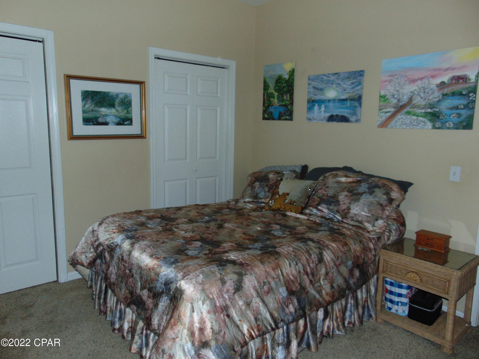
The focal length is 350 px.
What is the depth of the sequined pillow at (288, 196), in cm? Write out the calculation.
Edges: (264, 209), (317, 181)
Actual span ≈ 56.3 cm
Span in pixels = sqrt((317 - 264)^2 + (209 - 181)^2) = 60 px
Distance = focal length * actual span / span in pixels = 350 * 56.3 / 60 = 328.4 cm
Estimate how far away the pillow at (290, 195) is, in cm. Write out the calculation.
Edges: (264, 209), (317, 181)
Actual span ≈ 56.4 cm
Span in pixels = sqrt((317 - 264)^2 + (209 - 181)^2) = 60 px
Distance = focal length * actual span / span in pixels = 350 * 56.4 / 60 = 329.0 cm
